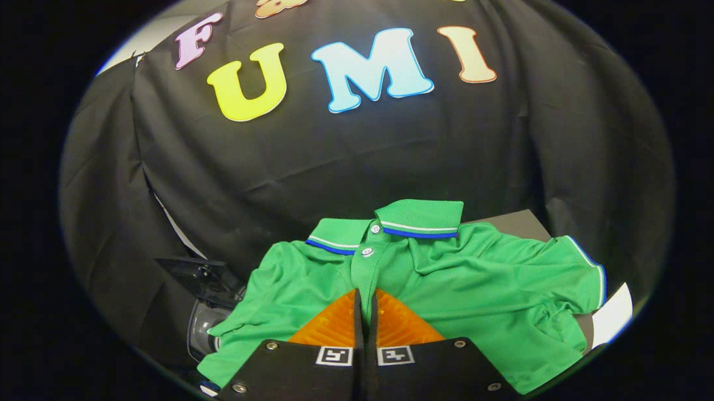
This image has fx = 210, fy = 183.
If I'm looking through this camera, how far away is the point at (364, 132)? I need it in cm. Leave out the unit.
64.3
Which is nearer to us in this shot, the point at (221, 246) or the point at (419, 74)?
point at (419, 74)
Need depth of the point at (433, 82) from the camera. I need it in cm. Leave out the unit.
52.3
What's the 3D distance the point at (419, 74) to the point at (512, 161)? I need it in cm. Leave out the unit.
51.3
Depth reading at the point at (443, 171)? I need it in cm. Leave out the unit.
68.0
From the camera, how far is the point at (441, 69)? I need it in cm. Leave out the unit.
49.4
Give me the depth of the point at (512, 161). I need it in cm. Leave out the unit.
63.2
